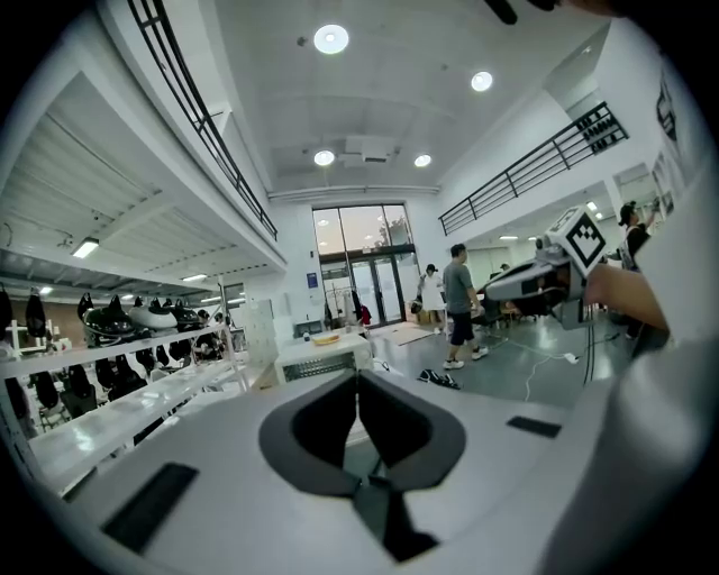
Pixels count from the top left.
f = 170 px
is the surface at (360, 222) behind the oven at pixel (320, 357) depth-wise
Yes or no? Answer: yes
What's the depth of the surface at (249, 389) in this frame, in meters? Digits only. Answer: 2.09
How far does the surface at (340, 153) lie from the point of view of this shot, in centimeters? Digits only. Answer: 426
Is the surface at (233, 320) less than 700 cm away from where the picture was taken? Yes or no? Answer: yes
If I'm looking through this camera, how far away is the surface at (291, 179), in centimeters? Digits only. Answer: 493
